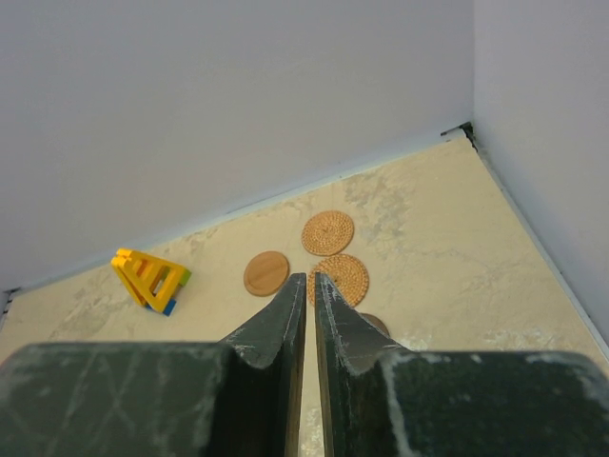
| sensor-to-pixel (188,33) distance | 21.3 inches |
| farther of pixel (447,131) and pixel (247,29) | pixel (447,131) |
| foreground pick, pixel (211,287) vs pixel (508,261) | pixel (508,261) |
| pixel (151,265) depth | 26.3 inches |
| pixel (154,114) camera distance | 24.9 inches |
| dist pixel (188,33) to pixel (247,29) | 3.4 inches |
